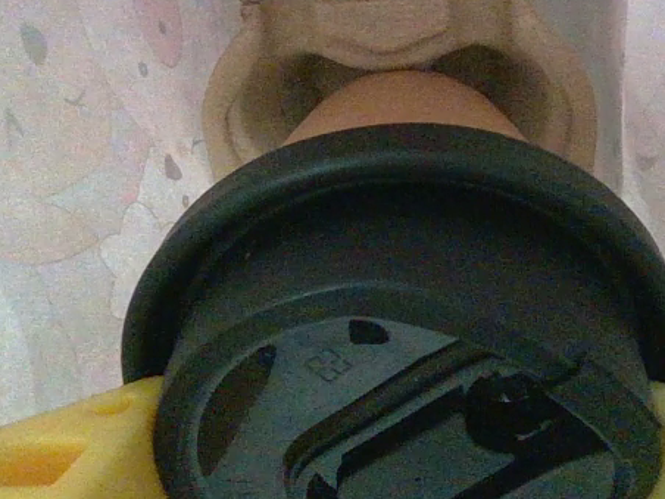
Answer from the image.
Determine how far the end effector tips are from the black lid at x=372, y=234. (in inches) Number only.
1.5
